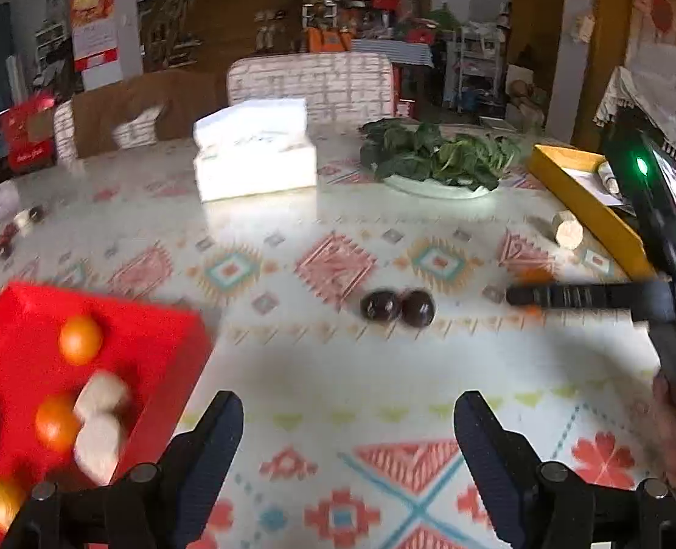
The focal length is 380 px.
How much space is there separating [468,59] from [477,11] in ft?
3.352

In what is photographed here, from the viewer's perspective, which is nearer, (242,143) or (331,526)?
(331,526)

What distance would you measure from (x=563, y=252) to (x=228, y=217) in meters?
0.356

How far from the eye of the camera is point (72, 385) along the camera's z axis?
21.3 centimetres

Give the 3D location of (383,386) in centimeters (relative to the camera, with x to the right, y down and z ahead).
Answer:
(2.8, 6.9, 22.3)

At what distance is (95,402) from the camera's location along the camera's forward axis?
17.7 centimetres

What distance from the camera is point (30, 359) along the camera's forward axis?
0.746 feet

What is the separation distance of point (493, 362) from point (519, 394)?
3.0 cm

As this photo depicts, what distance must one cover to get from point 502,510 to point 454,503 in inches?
4.63

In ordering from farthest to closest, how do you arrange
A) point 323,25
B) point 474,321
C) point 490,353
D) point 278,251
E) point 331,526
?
1. point 323,25
2. point 278,251
3. point 474,321
4. point 490,353
5. point 331,526

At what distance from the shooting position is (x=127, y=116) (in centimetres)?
76.8

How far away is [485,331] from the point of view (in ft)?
0.841

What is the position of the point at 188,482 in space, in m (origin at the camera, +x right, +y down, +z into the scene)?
(-0.034, 0.046, 0.069)

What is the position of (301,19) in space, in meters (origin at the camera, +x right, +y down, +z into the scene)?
(-0.290, -1.950, 2.364)

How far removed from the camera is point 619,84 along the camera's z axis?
1215mm

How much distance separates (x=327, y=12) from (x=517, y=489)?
2.950 meters

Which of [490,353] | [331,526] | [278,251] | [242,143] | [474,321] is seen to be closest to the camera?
[331,526]

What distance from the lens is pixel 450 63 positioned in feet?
11.044

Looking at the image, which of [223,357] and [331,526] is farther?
[223,357]

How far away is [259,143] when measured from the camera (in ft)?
1.323

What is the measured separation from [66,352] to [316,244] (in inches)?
9.18

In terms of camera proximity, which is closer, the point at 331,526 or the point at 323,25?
the point at 331,526

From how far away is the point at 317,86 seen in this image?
0.833 meters
